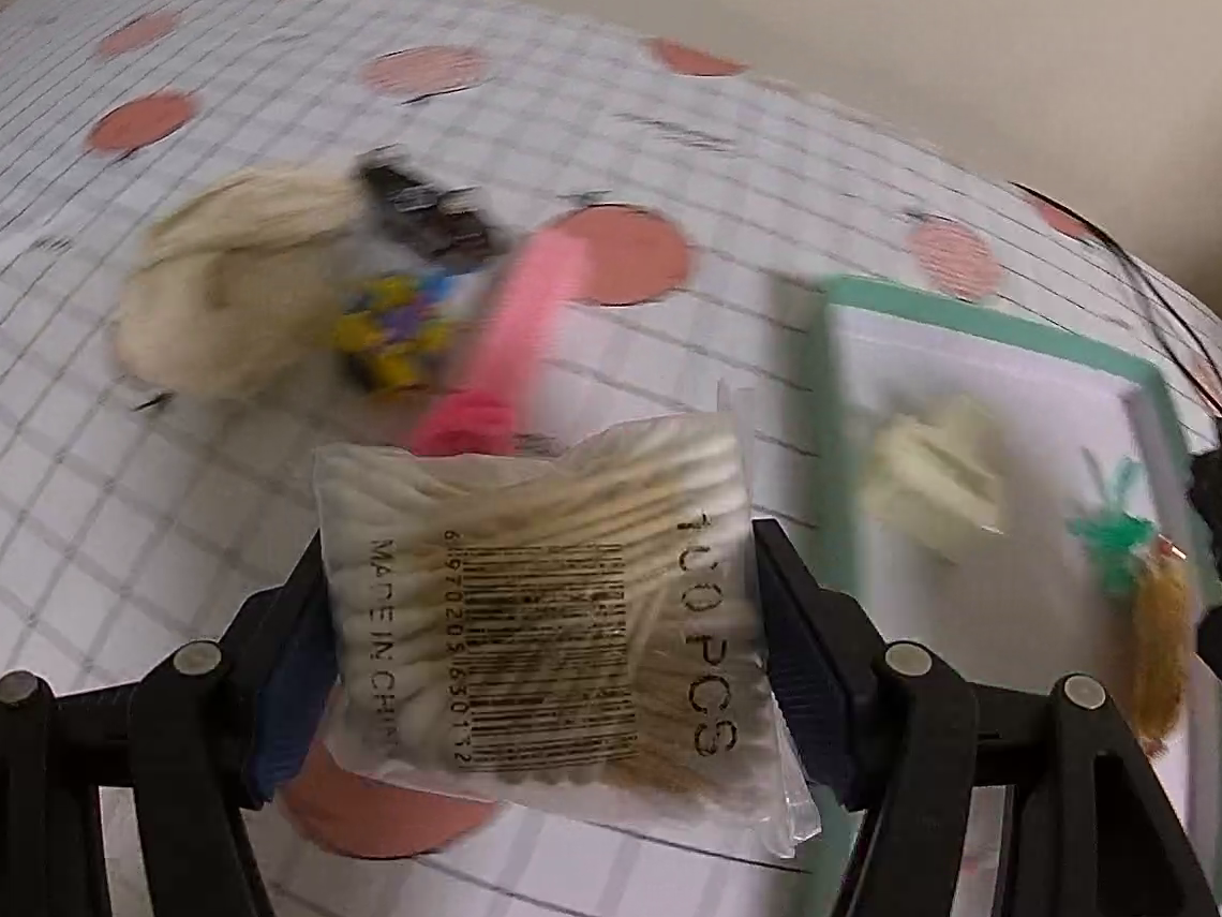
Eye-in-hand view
Prompt: the colourful small toy @ (397, 336), width
In centimeters, please. Round it.
Response: 4 cm

